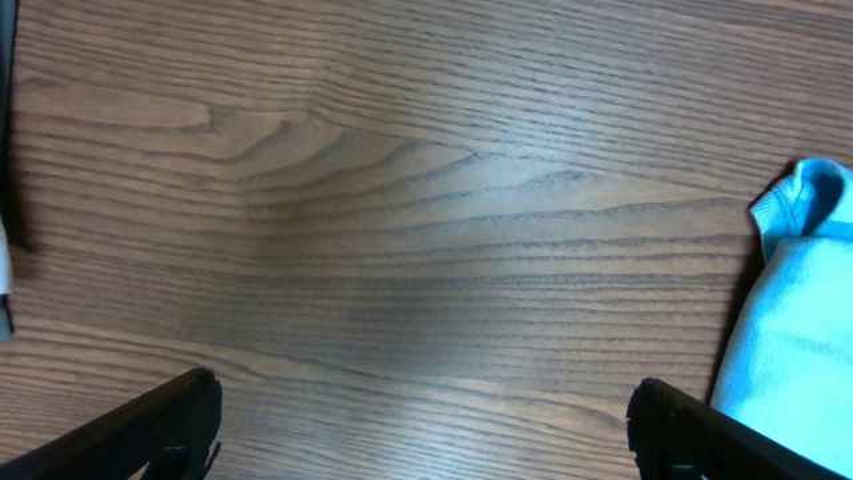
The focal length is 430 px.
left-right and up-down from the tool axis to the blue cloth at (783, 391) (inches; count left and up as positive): (-7.0, -3.5)
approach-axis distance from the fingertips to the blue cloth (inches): 3.5
